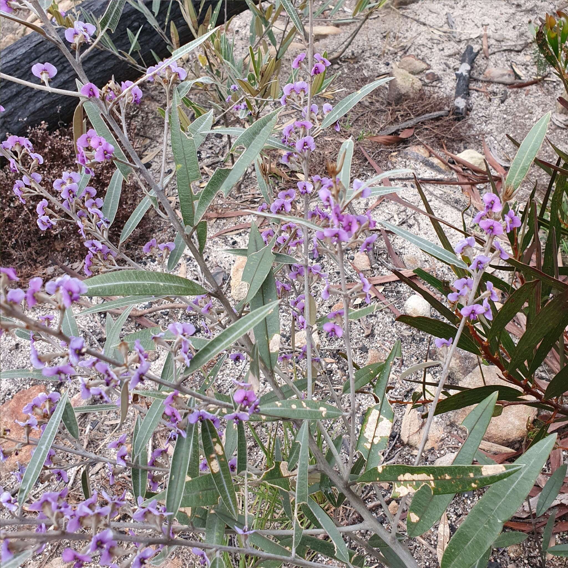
Width across the lance-shaped leaf at 437,477, please.
0.6 inches
Along whichever side is longest, how long is the lance-shaped leaf at 437,477?
3.3 inches
The lance-shaped leaf at 437,477 is how far from the camera?
15.6 inches
